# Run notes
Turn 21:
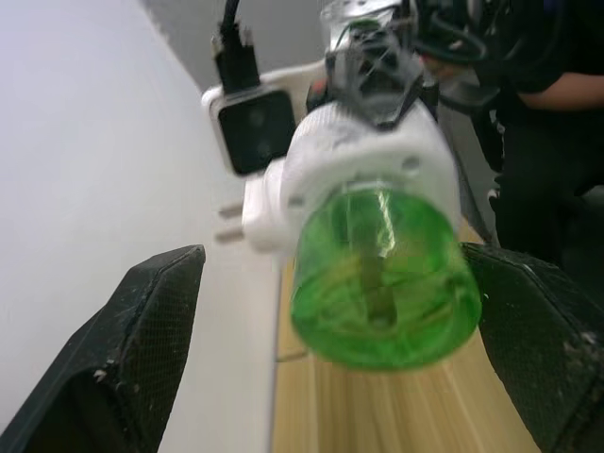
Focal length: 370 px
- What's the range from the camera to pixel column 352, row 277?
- 78 millimeters.
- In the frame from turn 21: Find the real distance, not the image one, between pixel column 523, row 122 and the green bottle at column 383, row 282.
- 1048 millimeters.
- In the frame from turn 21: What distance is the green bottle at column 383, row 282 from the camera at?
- 78 millimeters.
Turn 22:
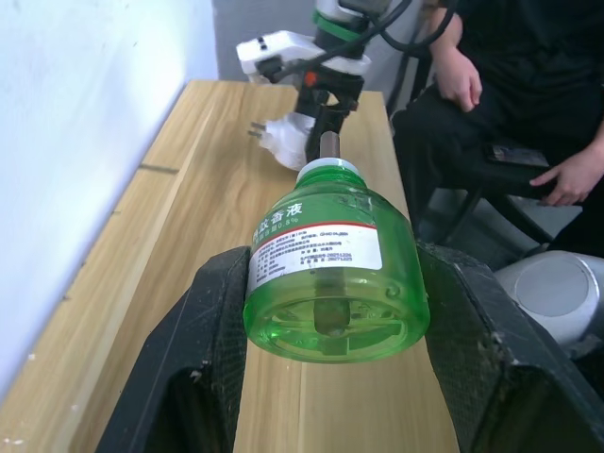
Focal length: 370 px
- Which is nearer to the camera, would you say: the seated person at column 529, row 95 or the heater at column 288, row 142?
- The heater.
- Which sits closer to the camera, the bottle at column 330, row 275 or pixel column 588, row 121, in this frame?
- The bottle at column 330, row 275.
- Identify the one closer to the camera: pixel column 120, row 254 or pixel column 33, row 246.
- Pixel column 33, row 246.
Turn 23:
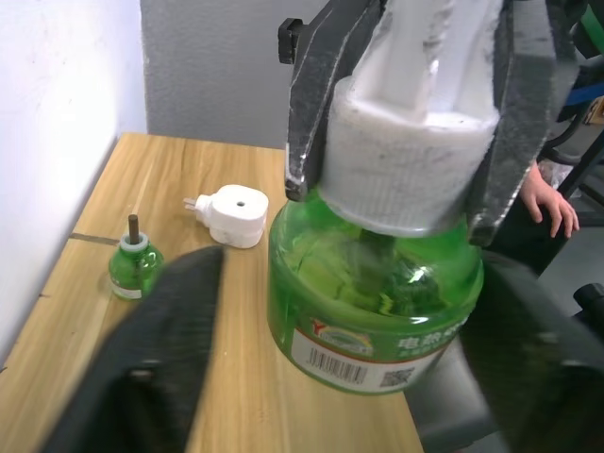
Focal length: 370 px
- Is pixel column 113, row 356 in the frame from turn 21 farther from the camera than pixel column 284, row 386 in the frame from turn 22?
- No.
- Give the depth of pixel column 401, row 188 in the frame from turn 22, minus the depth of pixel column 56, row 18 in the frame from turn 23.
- 90 millimeters.
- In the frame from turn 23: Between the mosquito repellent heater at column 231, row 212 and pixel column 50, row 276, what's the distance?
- 170 millimeters.
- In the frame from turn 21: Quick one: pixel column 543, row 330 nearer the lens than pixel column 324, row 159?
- Yes.
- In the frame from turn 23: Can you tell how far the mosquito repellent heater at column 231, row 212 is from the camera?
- 369 millimeters.
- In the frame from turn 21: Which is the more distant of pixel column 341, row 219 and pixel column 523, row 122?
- Pixel column 523, row 122.
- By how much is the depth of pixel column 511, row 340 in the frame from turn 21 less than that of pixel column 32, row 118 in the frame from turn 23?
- 204 millimeters.
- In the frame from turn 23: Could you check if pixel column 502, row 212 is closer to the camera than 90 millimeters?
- Yes.
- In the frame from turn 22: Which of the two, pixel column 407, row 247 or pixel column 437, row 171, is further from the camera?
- Pixel column 437, row 171.
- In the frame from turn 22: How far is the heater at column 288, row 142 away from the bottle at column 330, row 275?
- 310 millimeters.
